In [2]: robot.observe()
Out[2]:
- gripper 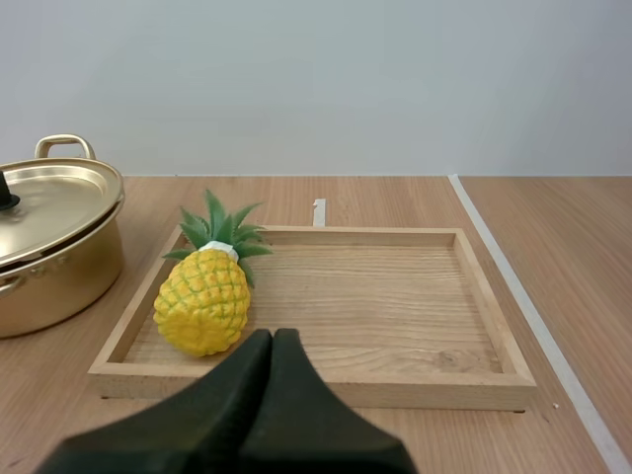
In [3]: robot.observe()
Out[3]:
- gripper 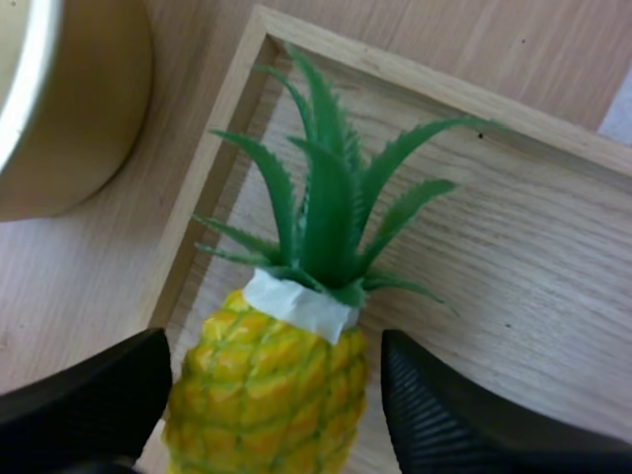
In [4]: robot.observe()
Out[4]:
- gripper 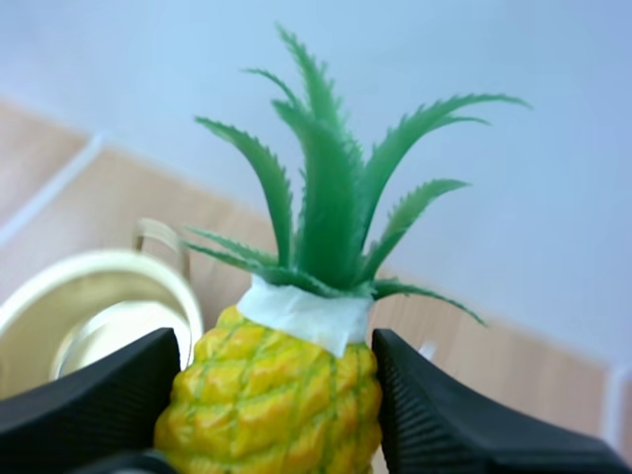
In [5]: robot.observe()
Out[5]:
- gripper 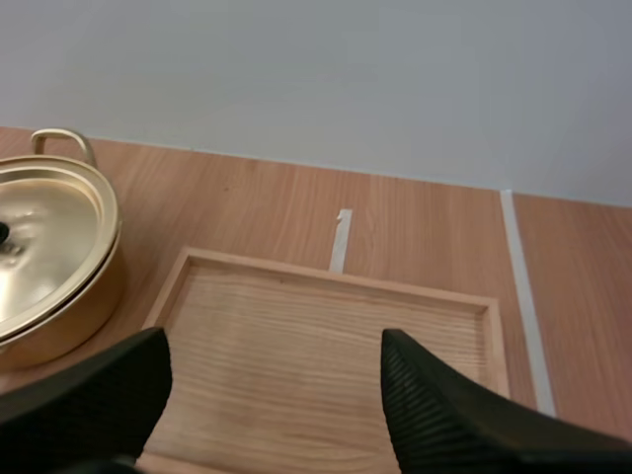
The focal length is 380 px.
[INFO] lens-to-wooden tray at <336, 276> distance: 309 mm
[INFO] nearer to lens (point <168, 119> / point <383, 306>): point <383, 306>
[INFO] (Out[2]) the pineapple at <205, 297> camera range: 220 mm
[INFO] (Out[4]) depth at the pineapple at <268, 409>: 84 mm
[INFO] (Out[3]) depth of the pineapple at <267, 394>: 92 mm
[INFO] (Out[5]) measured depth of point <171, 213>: 378 mm
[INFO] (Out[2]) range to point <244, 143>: 461 mm
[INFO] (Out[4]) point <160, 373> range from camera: 109 mm
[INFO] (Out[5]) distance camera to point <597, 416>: 267 mm
